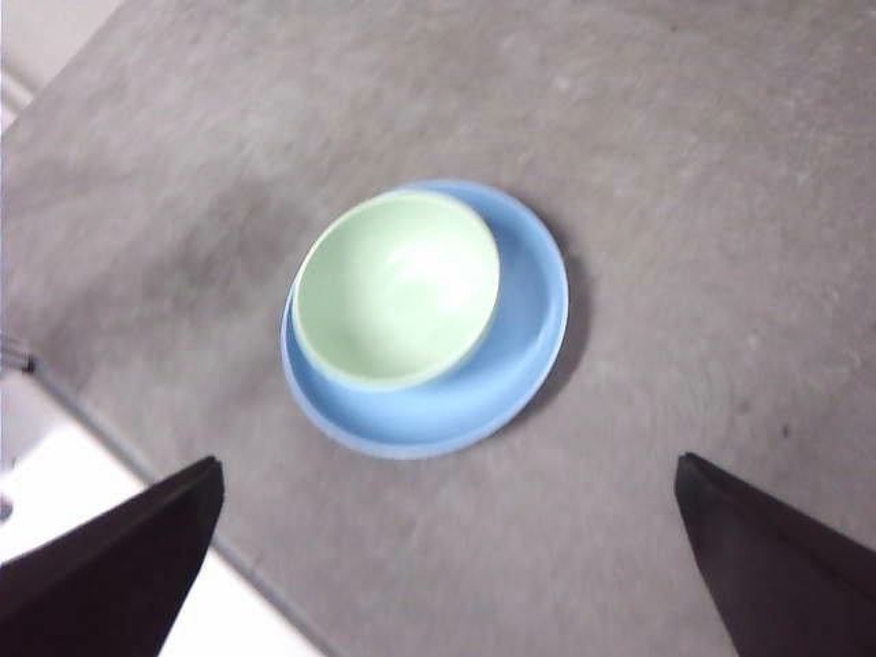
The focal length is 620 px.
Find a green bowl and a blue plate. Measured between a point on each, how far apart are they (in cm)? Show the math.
Green bowl: pixel (397, 297), depth ≈ 43.2 cm
Blue plate: pixel (440, 416), depth ≈ 39.3 cm
Difference across the image ≈ 8.4 cm
Depth difference = 43.2 − 39.3 = 3.9 cm
Total distance = √(difference across the image² + depth difference²) = √(8.4² + 3.9²) = 9.3 cm
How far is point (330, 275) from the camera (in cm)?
41.6
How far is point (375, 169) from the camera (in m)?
0.50
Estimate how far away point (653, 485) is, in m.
0.35
